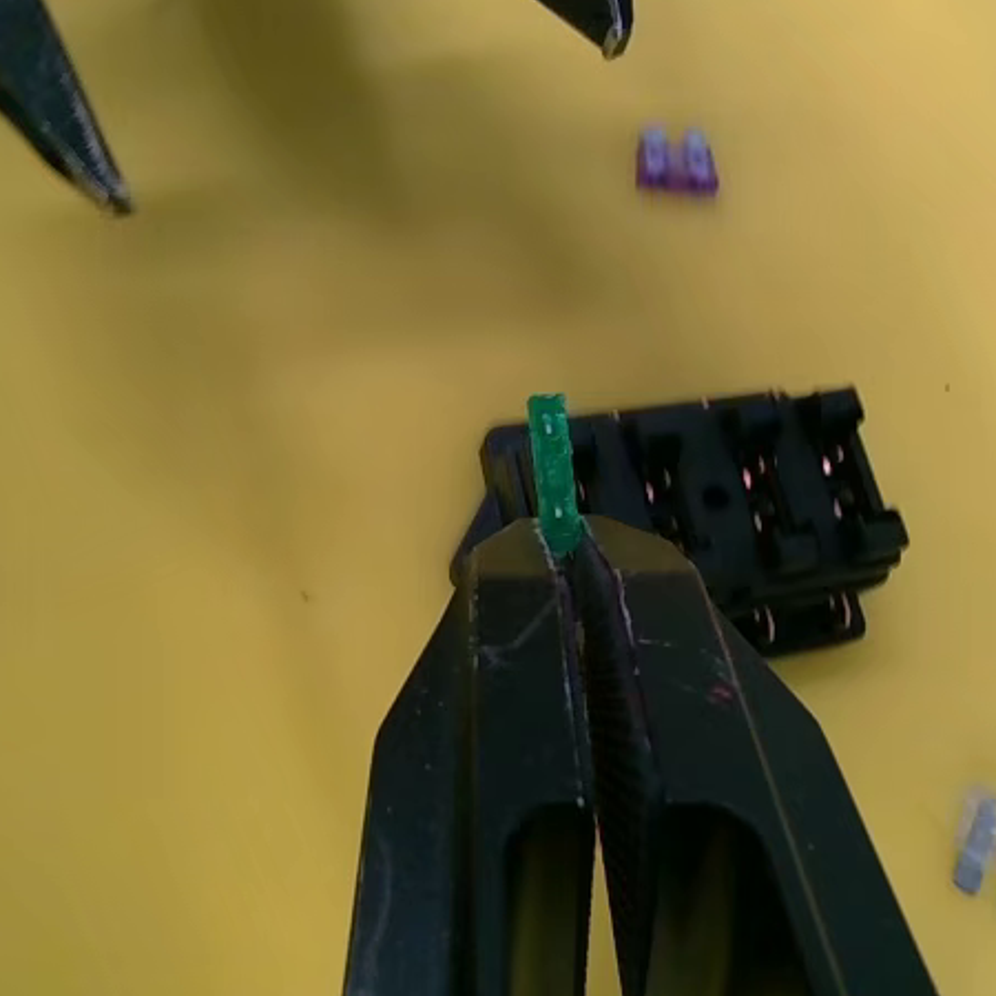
> If the screen darkens row by row starting at the top, which of the green fuse at (547, 463) or the purple fuse at (676, 162) goes dark first?
(A) the purple fuse
(B) the green fuse
A
> Should someone behind the camera, looking the same way, grab the fuse box at (727, 514) with their right or left hand if they want to reach across their body?
(A) left
(B) right
A
> Would it be wrong to say the purple fuse at (676, 162) is in the left half of the picture?
(A) yes
(B) no
A
